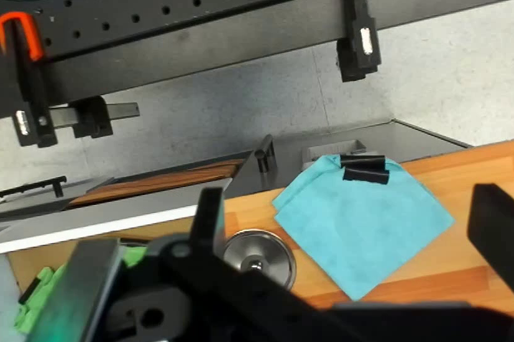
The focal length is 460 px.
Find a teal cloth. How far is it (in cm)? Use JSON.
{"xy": [362, 224], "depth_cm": 52.9}
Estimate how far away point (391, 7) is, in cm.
39.0
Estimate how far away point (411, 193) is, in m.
0.518
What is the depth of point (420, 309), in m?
0.095
